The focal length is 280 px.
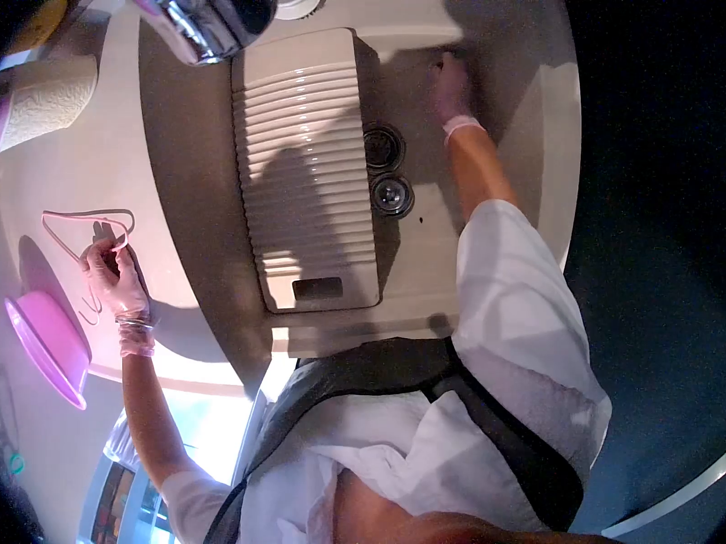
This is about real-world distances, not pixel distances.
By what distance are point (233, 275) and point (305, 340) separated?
0.16 meters

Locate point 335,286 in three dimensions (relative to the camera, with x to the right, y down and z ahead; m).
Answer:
(-0.043, 0.022, 0.435)

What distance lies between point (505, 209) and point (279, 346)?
394mm

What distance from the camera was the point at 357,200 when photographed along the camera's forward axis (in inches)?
15.39

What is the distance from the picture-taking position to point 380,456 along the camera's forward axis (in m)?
0.16

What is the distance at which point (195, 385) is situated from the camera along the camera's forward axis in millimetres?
348

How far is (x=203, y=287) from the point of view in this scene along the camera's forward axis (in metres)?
0.30

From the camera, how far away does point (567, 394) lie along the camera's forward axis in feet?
0.40

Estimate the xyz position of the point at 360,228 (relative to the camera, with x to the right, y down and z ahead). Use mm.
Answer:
(-3, -64, 405)

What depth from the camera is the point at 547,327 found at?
5.69 inches

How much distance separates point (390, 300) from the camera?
46.9 centimetres

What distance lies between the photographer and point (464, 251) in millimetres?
238

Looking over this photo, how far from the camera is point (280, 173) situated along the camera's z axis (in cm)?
38.2

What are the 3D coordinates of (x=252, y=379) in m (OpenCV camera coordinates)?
(-0.174, 0.167, 0.386)
